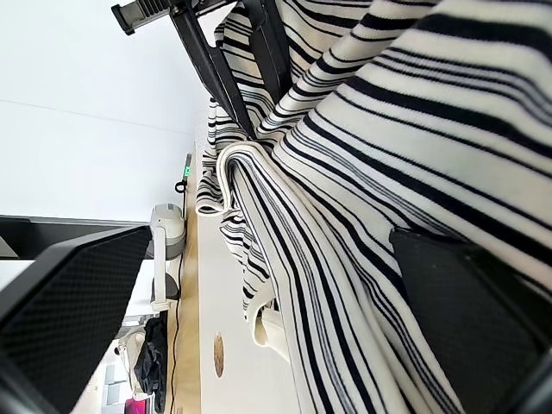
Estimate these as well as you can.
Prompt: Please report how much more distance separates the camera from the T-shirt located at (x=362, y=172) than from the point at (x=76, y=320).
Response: The T-shirt located at (x=362, y=172) is 5.2 cm farther back.

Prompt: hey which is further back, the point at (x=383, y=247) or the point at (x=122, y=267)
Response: the point at (x=383, y=247)

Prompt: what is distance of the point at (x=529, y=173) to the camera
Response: About 7.6 cm.

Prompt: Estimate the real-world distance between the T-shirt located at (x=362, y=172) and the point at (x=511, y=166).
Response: I get 4.8 cm.

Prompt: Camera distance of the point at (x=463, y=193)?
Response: Maybe 8.9 cm.

